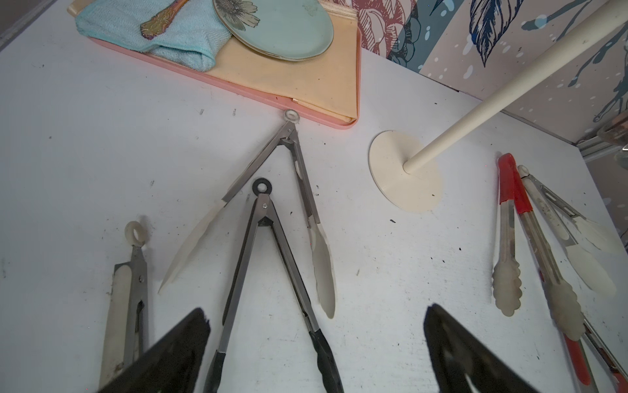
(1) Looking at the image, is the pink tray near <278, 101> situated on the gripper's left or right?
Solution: left
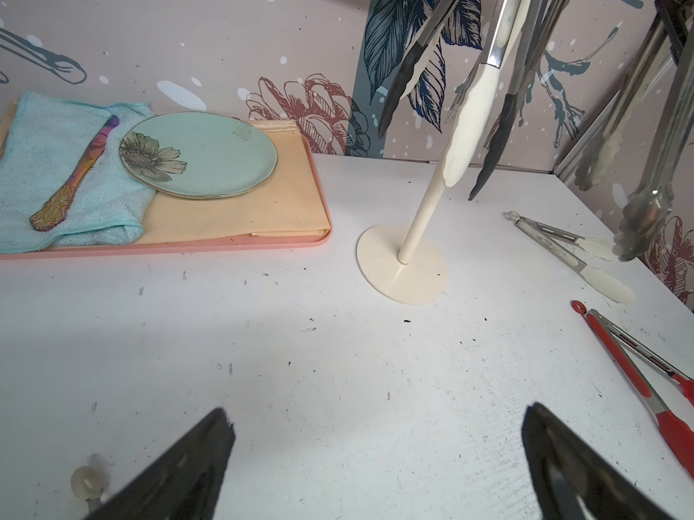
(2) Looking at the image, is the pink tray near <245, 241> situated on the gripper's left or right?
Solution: left
